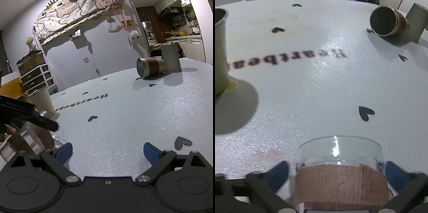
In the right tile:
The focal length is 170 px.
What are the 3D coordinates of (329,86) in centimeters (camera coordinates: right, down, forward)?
(1.0, -2.8, 23.1)

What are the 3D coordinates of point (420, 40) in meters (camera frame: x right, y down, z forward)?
(0.305, -0.220, 0.440)

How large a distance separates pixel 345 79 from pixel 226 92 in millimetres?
166

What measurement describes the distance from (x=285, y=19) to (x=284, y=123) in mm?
265

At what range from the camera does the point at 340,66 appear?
262mm

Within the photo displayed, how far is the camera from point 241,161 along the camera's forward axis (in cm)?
15.0

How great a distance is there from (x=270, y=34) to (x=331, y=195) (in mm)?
293

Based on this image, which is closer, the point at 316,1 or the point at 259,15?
the point at 259,15

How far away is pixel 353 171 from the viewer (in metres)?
0.096

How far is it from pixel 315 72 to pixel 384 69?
12.8 centimetres

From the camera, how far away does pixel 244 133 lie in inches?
6.64

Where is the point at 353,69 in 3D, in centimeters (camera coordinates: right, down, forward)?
(5.1, -6.1, 26.5)

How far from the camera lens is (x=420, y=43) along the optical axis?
0.422 metres

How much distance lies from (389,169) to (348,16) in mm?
410

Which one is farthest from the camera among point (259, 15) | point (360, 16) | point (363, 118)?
point (360, 16)

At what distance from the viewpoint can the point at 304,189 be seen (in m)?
0.098

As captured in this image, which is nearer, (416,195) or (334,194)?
(416,195)

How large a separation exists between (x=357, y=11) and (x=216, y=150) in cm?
49.5

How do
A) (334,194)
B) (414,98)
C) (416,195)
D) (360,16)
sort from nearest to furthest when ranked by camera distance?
(416,195)
(334,194)
(414,98)
(360,16)

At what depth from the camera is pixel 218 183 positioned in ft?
0.255

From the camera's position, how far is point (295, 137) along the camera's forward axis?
176 millimetres

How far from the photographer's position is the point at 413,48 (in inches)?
14.92

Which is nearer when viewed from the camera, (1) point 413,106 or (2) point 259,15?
(1) point 413,106
